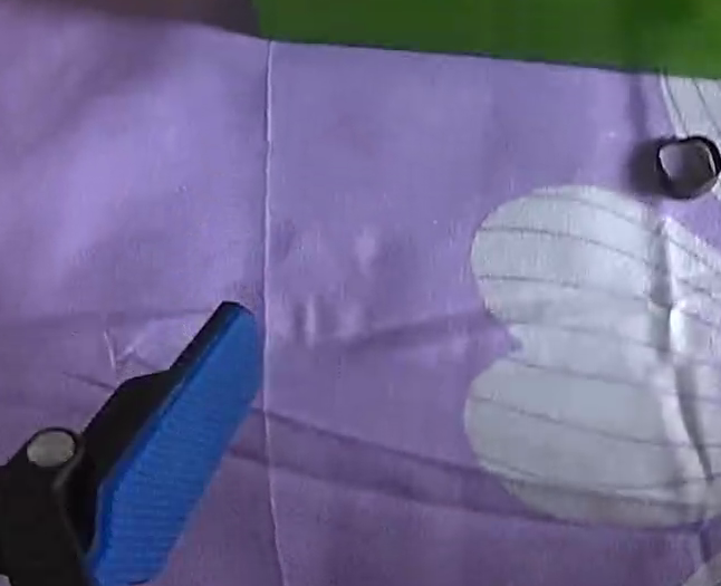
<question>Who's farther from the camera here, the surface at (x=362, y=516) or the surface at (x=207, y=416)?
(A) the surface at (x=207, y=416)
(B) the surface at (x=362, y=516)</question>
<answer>B</answer>
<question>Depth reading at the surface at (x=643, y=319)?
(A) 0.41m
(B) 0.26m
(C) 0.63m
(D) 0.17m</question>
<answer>D</answer>
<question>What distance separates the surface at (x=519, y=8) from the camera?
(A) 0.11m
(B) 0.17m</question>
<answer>B</answer>
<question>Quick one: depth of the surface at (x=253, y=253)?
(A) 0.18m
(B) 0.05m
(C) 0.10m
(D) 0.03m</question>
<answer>A</answer>
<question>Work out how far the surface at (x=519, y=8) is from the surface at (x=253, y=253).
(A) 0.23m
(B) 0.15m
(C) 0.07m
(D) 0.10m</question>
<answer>D</answer>
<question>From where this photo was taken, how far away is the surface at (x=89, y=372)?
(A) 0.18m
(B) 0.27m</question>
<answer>A</answer>
